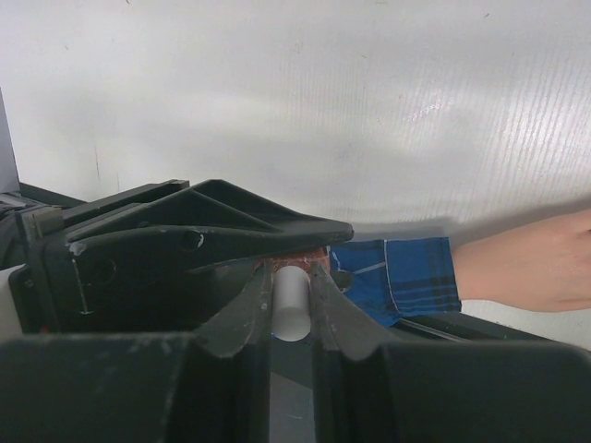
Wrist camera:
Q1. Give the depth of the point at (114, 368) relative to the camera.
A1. 3.2 cm

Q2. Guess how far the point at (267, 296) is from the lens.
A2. 10.4 cm

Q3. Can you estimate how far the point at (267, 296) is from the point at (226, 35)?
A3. 35.1 cm

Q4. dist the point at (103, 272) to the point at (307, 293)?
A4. 6.7 cm

